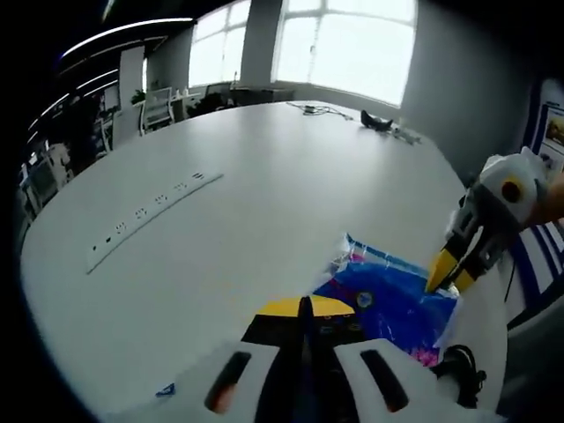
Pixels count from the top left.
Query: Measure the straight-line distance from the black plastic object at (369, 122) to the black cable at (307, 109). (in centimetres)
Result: 36.4 cm.
